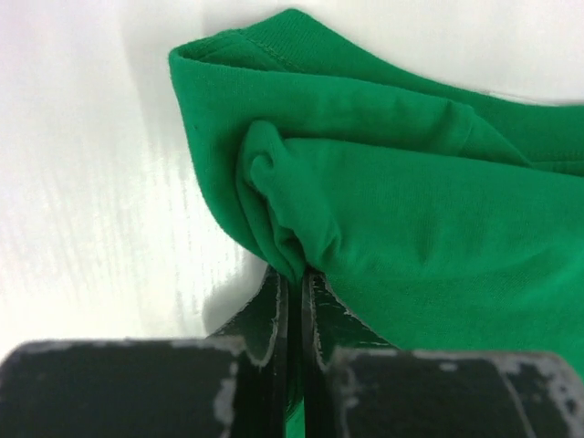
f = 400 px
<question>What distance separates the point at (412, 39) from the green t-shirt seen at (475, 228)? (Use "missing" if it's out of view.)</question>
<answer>approximately 6.7 cm</answer>
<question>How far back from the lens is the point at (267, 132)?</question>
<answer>approximately 12.4 cm</answer>
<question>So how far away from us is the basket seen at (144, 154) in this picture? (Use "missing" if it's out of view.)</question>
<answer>missing</answer>
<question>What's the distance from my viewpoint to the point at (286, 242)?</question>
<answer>approximately 12.9 cm</answer>
